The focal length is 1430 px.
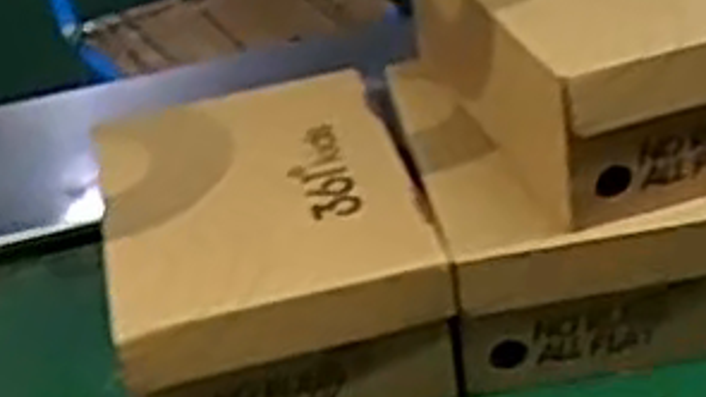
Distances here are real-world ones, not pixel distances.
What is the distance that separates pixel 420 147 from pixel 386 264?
0.180 meters

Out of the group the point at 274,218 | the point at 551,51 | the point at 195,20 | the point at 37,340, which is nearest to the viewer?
the point at 551,51

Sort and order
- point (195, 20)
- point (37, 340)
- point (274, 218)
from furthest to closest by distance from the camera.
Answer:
point (195, 20) > point (37, 340) > point (274, 218)

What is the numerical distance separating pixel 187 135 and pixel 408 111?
18.2 cm

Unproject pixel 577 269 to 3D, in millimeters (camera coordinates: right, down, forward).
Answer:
(143, 44, 922)

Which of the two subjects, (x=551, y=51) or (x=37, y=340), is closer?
(x=551, y=51)

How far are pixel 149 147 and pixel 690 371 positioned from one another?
1.367ft

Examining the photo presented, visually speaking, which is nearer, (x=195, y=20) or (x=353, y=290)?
(x=353, y=290)

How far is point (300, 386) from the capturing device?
933mm

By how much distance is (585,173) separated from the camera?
902 millimetres

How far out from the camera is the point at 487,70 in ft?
3.375

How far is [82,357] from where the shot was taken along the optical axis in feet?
3.434

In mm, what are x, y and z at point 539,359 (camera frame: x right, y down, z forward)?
(122, 105, 952)

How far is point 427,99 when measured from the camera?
1.131 metres

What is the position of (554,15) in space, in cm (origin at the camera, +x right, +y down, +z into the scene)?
(13.0, -11.9, 92.8)

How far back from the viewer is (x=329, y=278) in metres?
0.906

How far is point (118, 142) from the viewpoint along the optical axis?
1.080 meters

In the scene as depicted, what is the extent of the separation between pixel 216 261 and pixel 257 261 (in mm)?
26

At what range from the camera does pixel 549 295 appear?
0.928m

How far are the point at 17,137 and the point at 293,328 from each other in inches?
20.80

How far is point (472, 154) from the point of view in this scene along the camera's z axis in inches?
41.73

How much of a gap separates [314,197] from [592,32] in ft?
0.740
